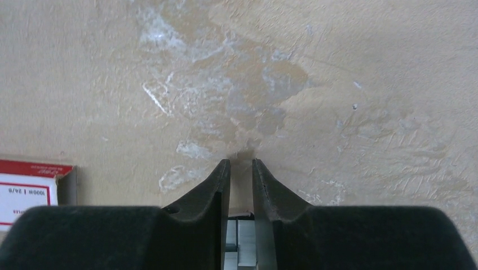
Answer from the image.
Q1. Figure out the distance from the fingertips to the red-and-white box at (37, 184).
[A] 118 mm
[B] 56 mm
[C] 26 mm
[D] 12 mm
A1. [A]

